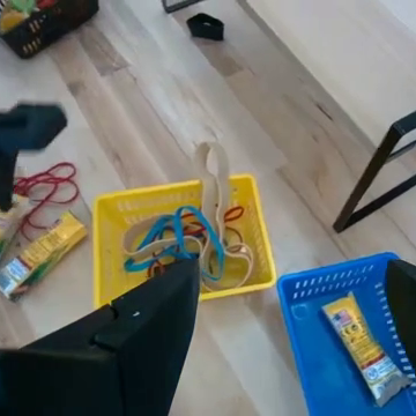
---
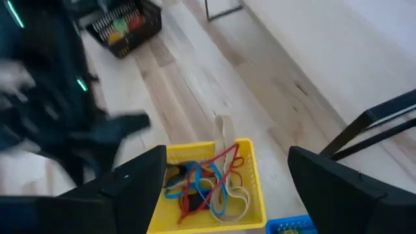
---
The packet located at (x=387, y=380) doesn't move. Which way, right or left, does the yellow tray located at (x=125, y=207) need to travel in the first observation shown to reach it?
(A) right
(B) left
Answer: A
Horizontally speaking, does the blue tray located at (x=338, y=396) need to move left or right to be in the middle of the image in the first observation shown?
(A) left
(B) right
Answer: A
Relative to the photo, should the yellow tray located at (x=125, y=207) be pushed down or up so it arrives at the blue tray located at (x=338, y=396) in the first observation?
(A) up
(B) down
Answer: B
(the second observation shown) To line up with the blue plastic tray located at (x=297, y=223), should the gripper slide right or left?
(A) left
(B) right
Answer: B
